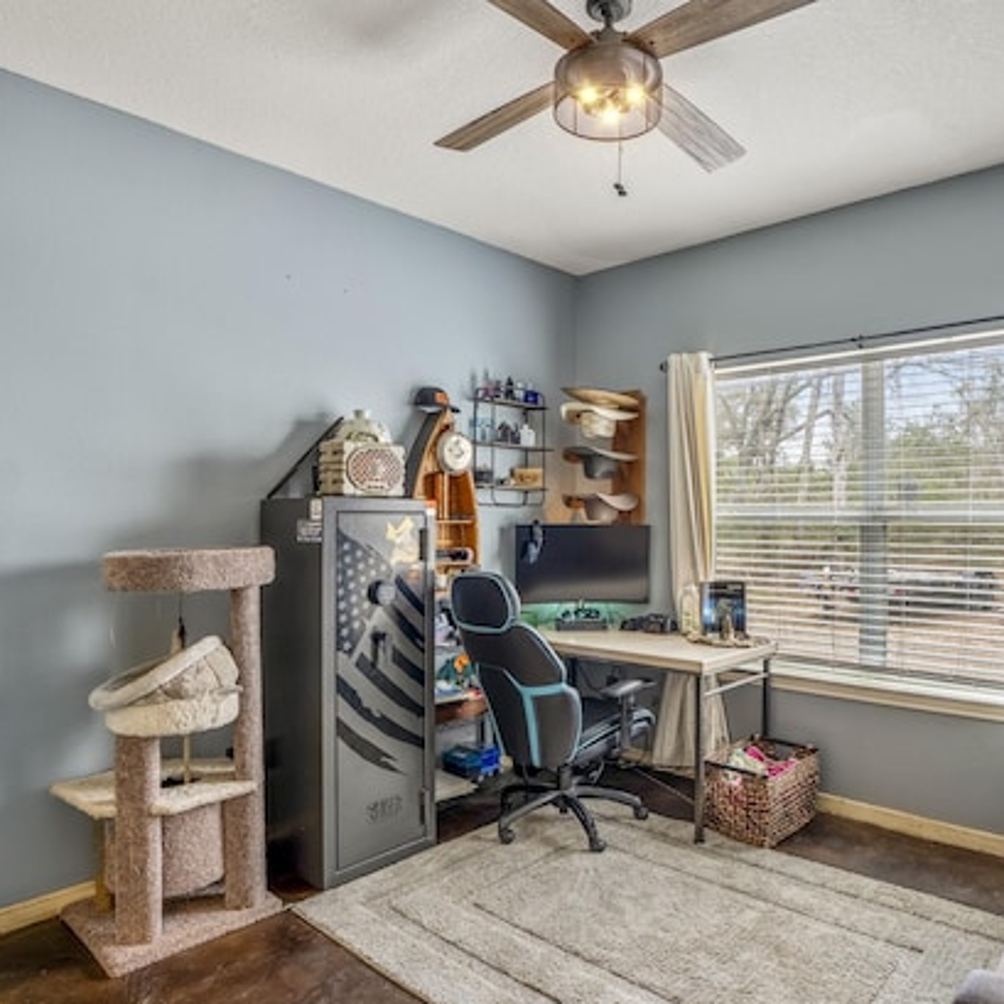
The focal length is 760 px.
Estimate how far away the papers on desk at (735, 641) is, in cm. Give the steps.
Edges: (685, 640), (776, 644)
Actual span ≈ 39.3 cm
Span in the image = sqrt((776 - 685)^2 + (644 - 640)^2) = 91 px
Depth = focal length * actual span / span in the image = 760 * 39.3 / 91 = 328.2 cm
